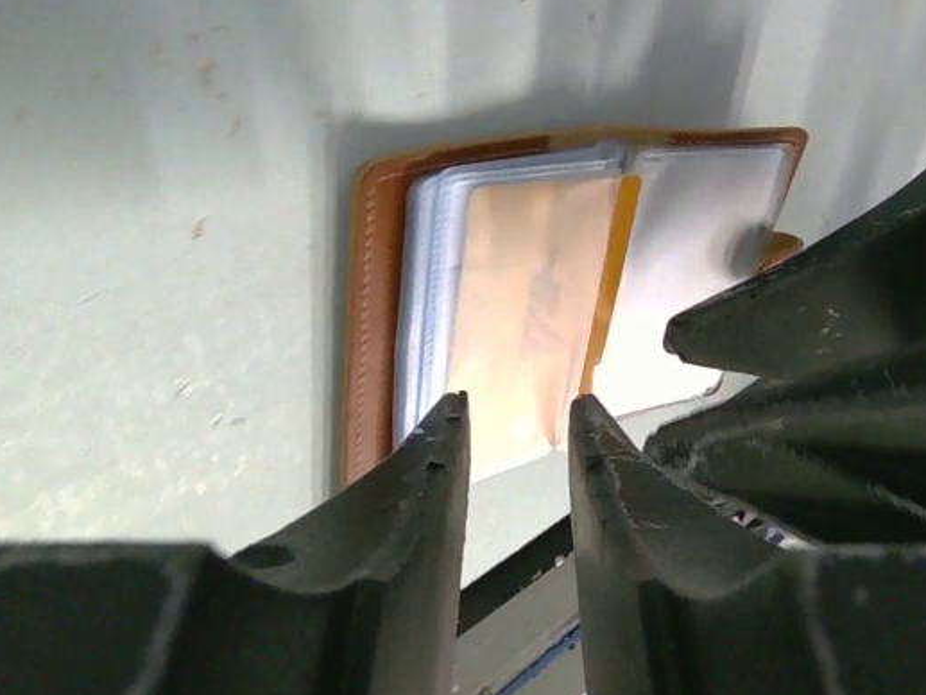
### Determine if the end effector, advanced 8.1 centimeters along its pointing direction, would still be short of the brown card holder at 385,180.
No

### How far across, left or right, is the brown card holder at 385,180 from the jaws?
Left by 2.8 centimeters

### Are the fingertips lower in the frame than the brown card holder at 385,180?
Yes

